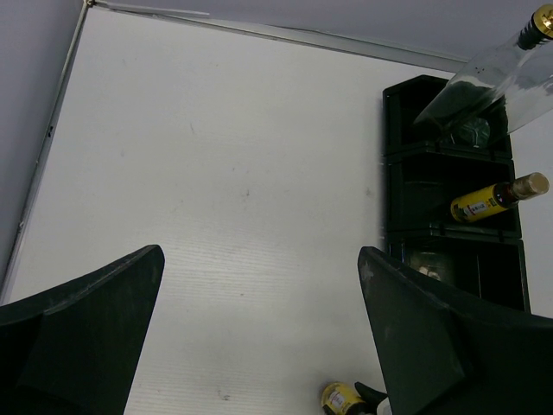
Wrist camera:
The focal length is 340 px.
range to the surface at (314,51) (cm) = 59
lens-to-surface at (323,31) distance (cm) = 60
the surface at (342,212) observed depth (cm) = 52
